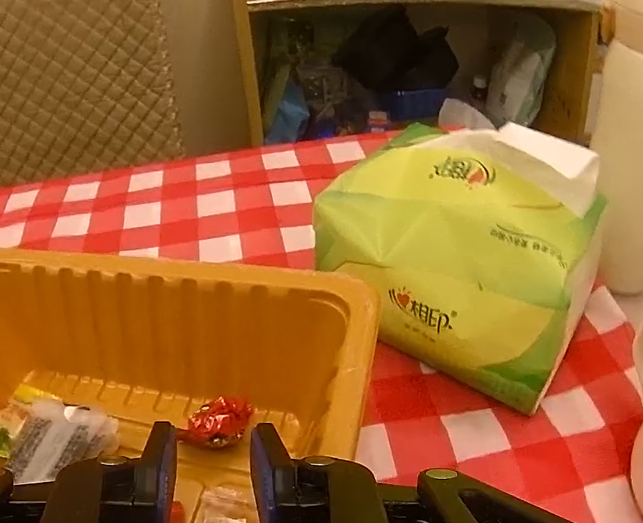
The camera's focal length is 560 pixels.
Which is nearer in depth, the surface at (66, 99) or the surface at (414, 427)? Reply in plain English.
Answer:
The surface at (414, 427) is closer.
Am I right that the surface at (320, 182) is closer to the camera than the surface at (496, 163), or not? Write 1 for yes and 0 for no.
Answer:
0
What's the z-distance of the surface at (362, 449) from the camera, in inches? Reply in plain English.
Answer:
I'd say 10 inches.
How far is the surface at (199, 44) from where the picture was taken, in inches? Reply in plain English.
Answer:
Depth: 44 inches.
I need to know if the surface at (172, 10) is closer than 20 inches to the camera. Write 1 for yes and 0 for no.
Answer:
0
